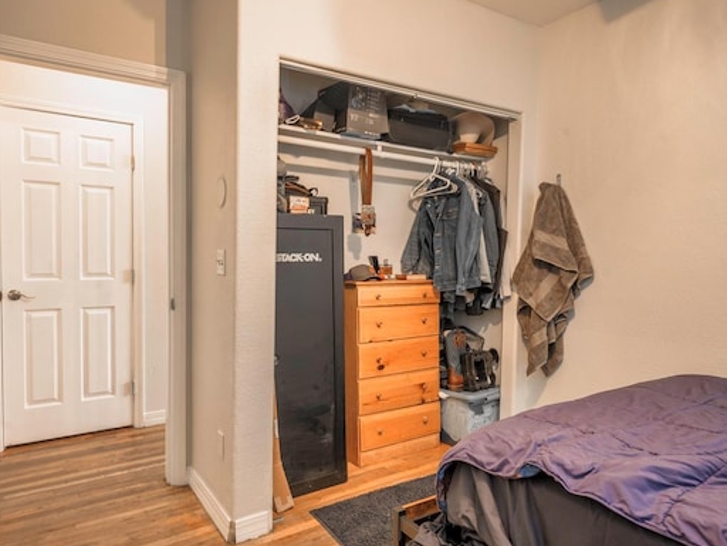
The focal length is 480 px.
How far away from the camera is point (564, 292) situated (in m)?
2.66

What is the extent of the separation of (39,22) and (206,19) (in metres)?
0.70

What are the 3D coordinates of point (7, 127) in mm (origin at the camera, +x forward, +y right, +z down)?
(3051, -2174, -895)

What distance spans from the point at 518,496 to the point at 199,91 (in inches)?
89.3

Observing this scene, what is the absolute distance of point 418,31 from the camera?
2.47 m

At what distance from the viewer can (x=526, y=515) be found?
1183mm

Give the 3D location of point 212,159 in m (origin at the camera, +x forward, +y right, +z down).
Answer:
(2.29, -0.71, -0.53)

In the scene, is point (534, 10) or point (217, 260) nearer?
point (217, 260)

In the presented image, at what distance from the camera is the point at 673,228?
7.37 ft

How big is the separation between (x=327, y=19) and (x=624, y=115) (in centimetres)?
159

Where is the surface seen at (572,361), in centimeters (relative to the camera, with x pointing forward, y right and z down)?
(275, 122, 52)

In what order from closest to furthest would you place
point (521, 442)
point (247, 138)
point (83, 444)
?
point (521, 442) < point (247, 138) < point (83, 444)

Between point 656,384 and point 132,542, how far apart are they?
2.27 metres

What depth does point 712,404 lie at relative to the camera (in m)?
1.59

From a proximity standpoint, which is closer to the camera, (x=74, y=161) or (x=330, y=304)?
(x=330, y=304)

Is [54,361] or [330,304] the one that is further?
[54,361]

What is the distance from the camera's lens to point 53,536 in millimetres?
2184

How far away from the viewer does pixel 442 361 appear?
3286 millimetres

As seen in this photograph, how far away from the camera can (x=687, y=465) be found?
1067 mm

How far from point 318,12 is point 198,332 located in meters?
1.65

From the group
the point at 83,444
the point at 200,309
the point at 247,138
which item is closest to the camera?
the point at 247,138

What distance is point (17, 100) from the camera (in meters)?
3.04

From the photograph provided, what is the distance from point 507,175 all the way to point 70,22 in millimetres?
2461
